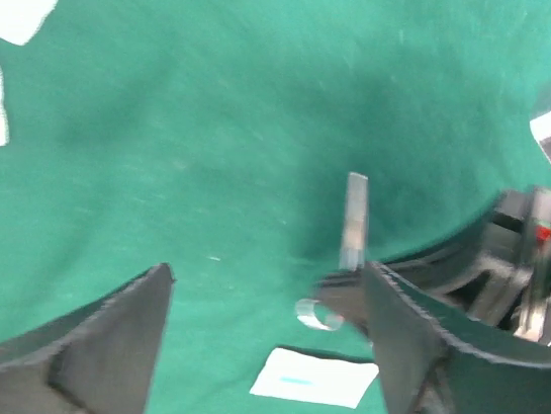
spatial distance the point at (389, 130) to the point at (450, 24) (cm)	6.8
spatial distance the point at (284, 107) to the point at (360, 321) (cm)	12.9
spatial distance the point at (275, 408) to the point at (183, 288) (cm)	13.9
deeper object, the point at (183, 288) vs the point at (284, 107)	point at (183, 288)
the point at (450, 24) range from camera (cm)	22.3
the point at (360, 321) camera range (cm)	22.3
